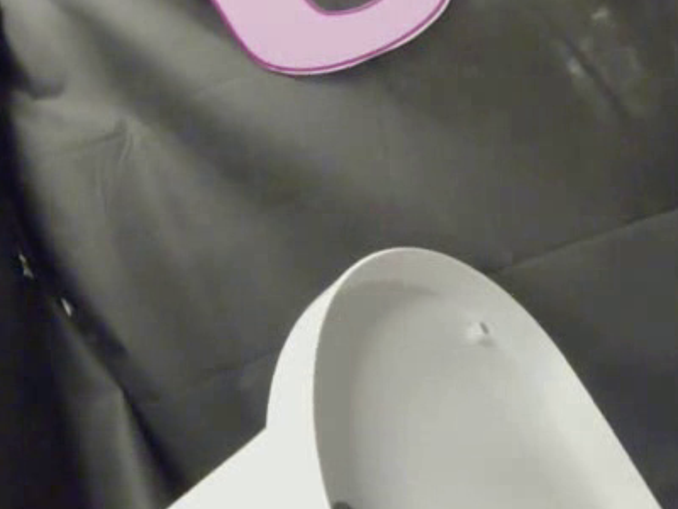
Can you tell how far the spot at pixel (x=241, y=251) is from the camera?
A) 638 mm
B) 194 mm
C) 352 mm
A)
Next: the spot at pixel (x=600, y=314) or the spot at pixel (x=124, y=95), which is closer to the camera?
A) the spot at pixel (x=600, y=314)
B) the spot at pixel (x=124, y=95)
A)
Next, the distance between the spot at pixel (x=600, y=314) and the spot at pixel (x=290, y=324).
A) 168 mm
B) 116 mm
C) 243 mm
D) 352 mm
D)
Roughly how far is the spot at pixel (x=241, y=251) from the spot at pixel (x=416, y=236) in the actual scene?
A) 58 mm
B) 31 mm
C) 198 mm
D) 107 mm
C)
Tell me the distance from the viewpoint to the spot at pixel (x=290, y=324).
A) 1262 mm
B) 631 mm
B)
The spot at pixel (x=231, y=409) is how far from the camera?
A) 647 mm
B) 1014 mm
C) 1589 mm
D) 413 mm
A)
